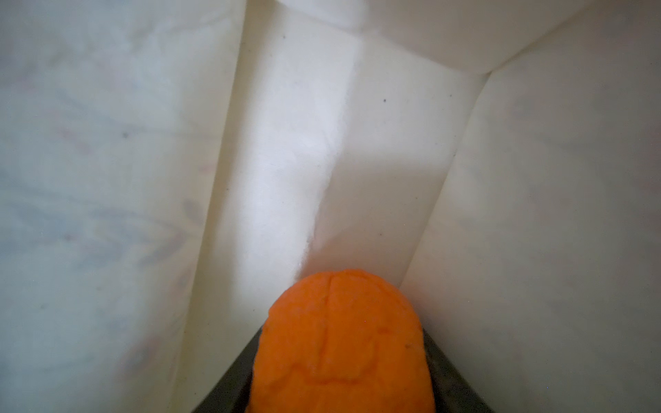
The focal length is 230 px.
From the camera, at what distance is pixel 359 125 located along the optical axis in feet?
0.296

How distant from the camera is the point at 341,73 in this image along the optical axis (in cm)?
8.5

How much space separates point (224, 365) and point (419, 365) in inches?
4.40

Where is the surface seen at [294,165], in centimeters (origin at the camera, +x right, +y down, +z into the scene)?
(-1.8, -1.4, 9.3)

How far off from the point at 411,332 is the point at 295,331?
3.5cm

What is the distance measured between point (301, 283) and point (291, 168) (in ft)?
0.136

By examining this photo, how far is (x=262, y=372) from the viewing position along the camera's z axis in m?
0.062

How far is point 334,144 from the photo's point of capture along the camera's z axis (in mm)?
91

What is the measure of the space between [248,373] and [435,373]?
54mm

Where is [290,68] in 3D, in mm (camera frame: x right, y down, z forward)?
(-18, -46, 84)

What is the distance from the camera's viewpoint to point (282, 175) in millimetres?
94

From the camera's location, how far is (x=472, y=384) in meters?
0.076

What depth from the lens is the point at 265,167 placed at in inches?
3.67

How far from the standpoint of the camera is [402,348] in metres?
0.067

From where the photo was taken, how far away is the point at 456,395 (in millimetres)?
60

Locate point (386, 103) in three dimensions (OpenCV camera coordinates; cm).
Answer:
(1.8, -3.6, 8.9)
